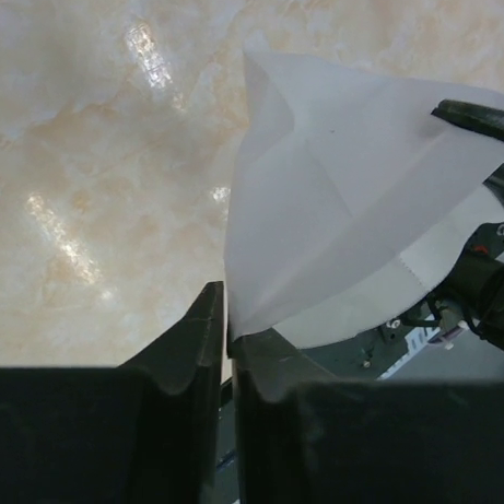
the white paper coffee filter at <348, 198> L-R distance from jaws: Right 31 millimeters
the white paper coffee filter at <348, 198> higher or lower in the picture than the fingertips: Higher
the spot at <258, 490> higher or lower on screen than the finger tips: Lower
